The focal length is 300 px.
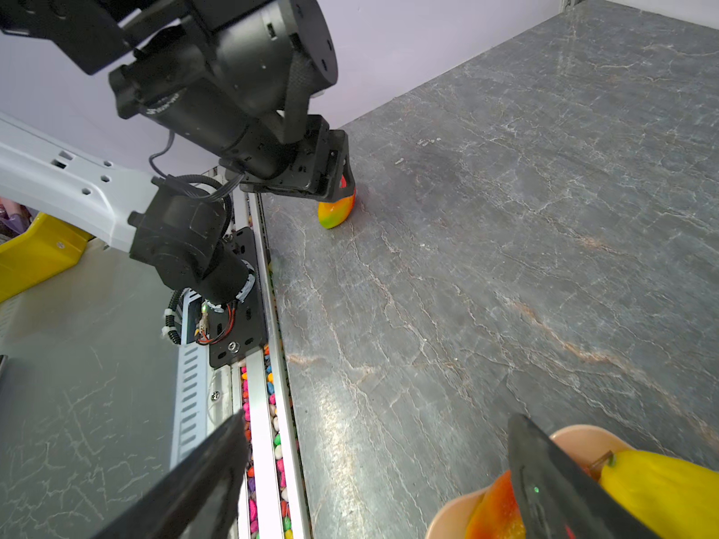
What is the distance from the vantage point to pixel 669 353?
23.0 cm

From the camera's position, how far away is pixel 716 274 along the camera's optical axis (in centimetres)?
24.5

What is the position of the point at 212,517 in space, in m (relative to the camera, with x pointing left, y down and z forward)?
(0.038, 0.060, 0.082)

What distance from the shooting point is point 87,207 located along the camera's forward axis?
10.88 inches

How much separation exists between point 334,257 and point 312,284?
43mm

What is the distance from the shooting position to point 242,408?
0.336m

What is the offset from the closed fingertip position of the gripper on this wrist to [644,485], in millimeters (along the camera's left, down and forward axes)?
(-134, 50, 46)

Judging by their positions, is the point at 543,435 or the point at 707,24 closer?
the point at 543,435

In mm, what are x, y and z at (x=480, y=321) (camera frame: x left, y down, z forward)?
(-120, 48, 293)

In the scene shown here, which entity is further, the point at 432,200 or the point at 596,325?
the point at 432,200

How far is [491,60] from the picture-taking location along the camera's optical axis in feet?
1.718

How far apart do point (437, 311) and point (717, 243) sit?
0.259m

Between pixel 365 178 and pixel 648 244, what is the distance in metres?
0.348

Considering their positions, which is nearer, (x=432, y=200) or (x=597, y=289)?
(x=597, y=289)

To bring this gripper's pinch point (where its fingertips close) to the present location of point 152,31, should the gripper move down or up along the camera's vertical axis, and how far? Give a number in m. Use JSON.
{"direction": "up", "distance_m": 0.168}

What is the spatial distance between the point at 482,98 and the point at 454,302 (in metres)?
0.352

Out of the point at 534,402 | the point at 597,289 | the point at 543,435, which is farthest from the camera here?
the point at 597,289

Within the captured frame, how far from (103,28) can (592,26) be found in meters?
0.682

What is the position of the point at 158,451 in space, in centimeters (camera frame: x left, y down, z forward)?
(21.1, 18.0, 33.7)

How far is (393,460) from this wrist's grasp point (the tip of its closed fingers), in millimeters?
195

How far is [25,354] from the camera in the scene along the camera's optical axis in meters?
0.497

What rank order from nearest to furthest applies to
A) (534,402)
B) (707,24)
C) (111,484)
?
1. (534,402)
2. (111,484)
3. (707,24)

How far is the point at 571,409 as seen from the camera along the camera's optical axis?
235 mm

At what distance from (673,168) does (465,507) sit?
1.271 ft

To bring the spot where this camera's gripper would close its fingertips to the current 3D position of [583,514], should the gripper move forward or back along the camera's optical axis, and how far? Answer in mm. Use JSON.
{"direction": "back", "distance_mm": 37}

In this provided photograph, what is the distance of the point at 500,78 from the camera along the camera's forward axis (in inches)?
19.20

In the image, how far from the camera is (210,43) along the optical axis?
173mm
